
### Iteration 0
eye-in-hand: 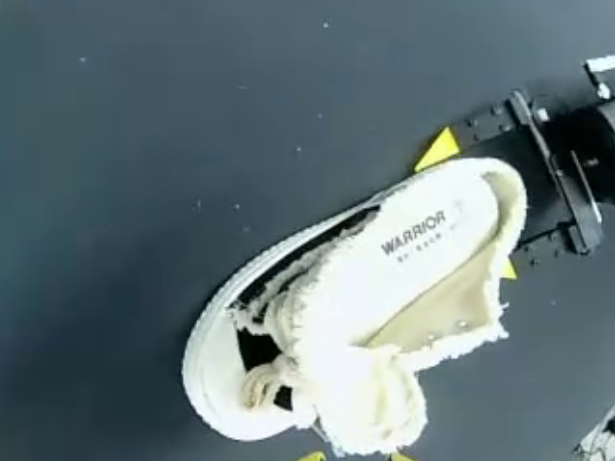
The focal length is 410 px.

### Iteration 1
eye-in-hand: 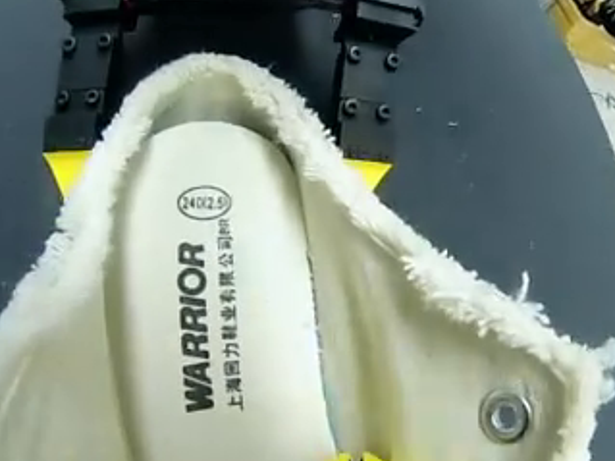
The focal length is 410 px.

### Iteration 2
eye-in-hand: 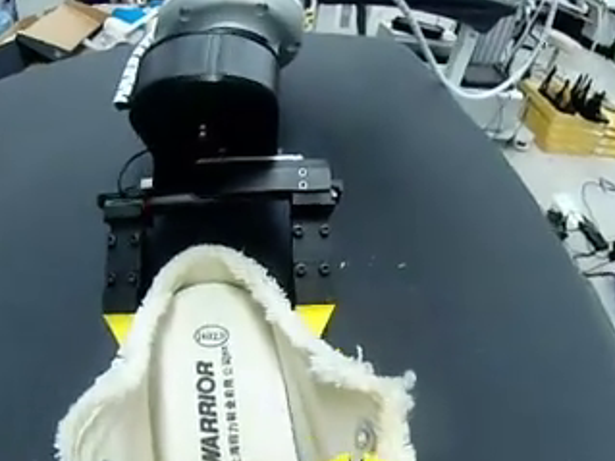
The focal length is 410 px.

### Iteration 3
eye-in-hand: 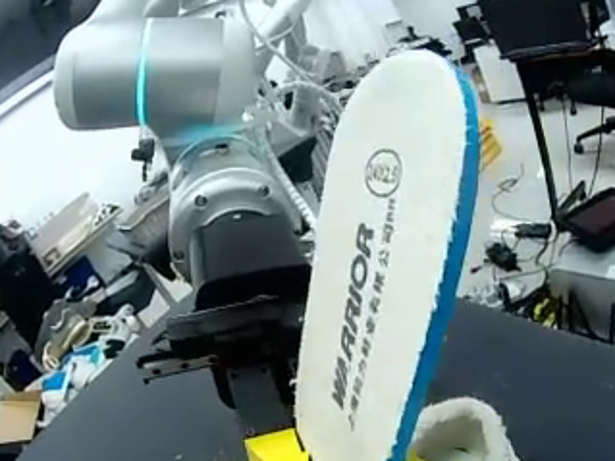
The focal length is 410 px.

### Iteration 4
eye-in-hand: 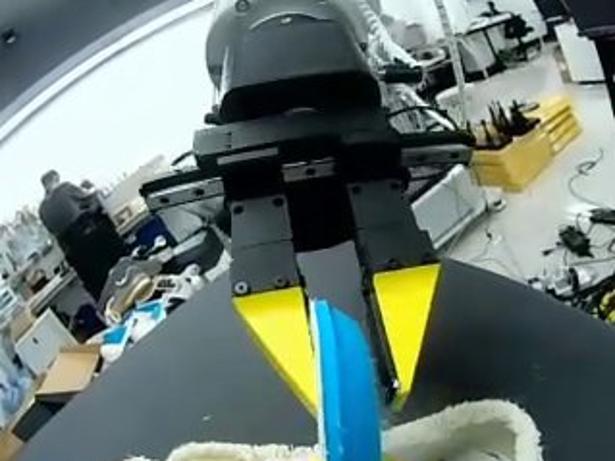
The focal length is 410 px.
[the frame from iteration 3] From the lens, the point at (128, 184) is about 426 centimetres away.
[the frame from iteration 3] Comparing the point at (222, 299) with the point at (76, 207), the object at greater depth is the point at (76, 207).
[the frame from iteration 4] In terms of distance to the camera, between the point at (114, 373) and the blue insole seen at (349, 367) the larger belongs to the point at (114, 373).
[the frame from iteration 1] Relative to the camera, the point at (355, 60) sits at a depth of 13 centimetres.
